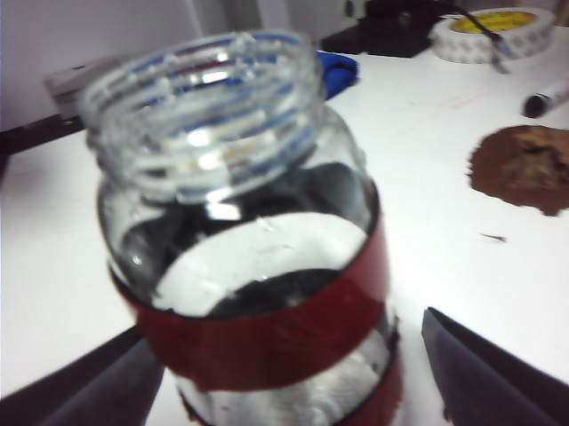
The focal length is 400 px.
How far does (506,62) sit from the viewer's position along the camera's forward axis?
0.40m

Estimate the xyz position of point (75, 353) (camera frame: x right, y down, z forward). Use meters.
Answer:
(-0.107, 0.070, 0.202)

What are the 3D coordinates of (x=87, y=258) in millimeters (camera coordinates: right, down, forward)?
(-133, 31, 267)

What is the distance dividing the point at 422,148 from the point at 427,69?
0.18m

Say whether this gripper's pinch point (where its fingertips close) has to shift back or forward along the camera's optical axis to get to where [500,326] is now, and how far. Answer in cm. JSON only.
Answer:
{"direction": "forward", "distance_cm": 7.2}

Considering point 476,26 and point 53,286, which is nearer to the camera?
point 53,286

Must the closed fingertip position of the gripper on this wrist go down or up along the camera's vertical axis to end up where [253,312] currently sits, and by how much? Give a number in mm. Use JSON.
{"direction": "up", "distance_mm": 20}

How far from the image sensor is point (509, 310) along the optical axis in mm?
173

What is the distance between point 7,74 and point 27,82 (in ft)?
0.45

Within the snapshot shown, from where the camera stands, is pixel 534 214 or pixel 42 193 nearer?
pixel 534 214

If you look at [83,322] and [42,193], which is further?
[42,193]

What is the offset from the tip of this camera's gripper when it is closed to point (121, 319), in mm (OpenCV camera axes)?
(-80, 19, 119)

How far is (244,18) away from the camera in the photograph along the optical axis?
336.6 centimetres

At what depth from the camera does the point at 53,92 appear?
3252 millimetres

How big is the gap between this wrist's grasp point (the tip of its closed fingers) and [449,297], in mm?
120

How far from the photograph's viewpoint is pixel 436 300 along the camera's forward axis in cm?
18.4

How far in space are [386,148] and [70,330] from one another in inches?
9.33

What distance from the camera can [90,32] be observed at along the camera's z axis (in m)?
3.16

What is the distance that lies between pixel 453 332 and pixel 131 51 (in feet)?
12.27

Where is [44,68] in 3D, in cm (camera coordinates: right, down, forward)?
(-192.1, -112.9, 318.4)

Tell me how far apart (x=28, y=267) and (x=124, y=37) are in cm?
350.3

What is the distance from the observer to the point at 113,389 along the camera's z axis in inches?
3.22

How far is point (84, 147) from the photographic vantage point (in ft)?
1.44

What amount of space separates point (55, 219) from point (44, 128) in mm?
3527

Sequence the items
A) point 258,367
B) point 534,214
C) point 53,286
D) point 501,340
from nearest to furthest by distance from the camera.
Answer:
1. point 258,367
2. point 501,340
3. point 534,214
4. point 53,286

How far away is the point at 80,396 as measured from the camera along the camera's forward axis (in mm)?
73

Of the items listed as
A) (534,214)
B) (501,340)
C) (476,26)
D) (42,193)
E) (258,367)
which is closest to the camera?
(258,367)
